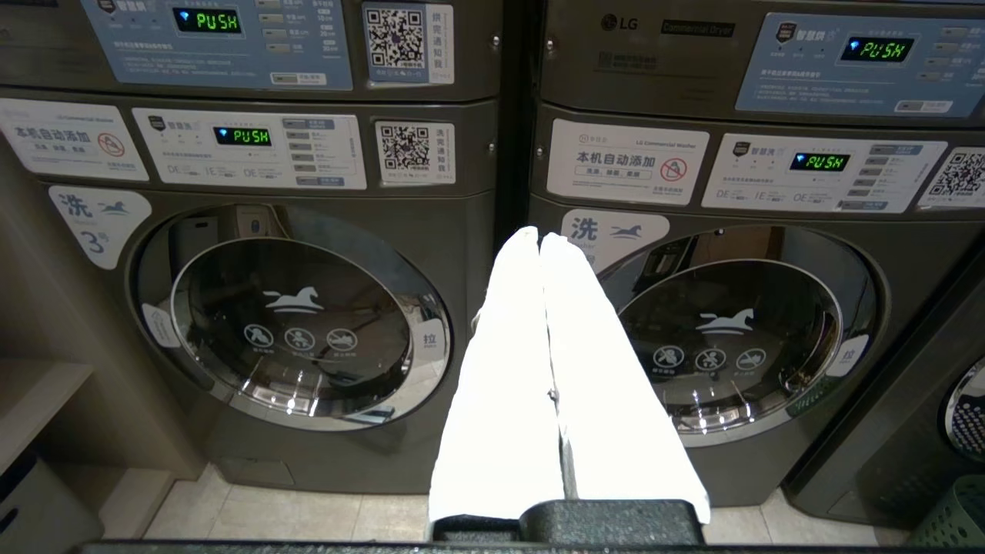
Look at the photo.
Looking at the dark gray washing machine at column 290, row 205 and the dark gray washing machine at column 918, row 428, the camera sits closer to the dark gray washing machine at column 290, row 205.
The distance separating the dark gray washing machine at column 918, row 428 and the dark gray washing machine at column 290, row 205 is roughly 122.2 cm.
